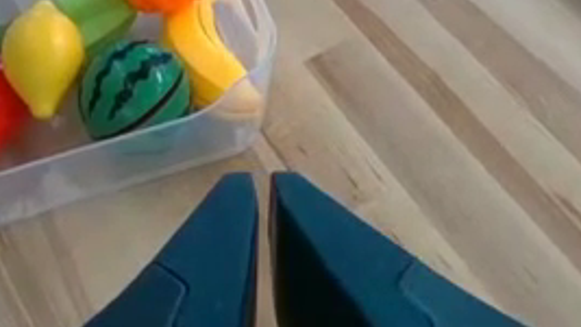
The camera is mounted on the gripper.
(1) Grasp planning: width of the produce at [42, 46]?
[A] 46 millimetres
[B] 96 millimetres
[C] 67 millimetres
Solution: [A]
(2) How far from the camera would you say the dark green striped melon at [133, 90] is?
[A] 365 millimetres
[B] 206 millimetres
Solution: [A]
